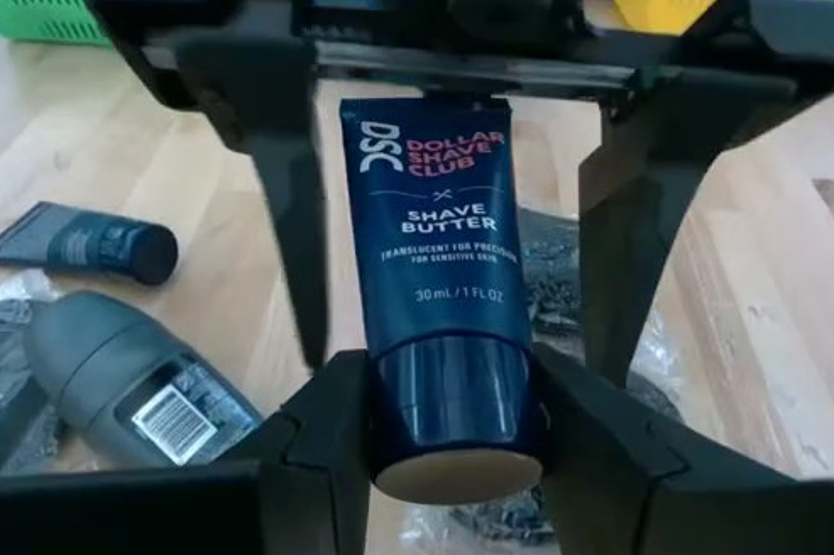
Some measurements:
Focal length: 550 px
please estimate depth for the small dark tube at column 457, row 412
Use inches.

3.3in

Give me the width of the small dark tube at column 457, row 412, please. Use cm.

2.9cm

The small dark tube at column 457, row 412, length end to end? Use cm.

7.9cm

